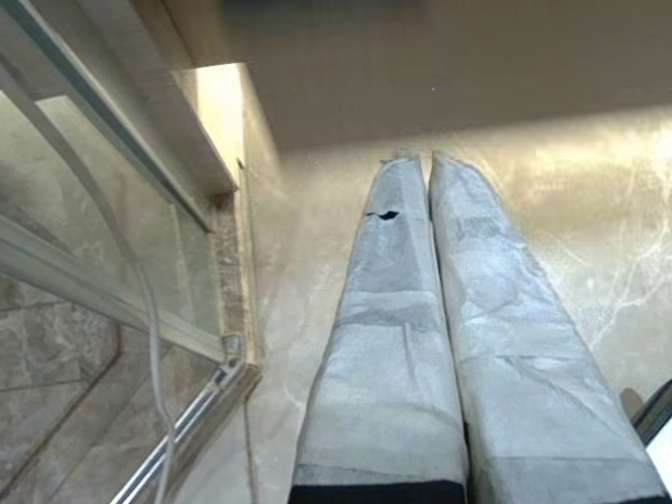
Find the depth of the point at (x=143, y=471).
60.6cm
Is the distance from the camera to the point at (x=41, y=125) smaller than the distance from the camera to the point at (x=185, y=206)?
yep
is the camera less than 50cm away from the point at (x=663, y=145)
nope
Find which of the point at (x=562, y=172) and the point at (x=100, y=102) lies farther from the camera.
the point at (x=562, y=172)
Depth estimate for the point at (x=548, y=172), please.
70.8cm
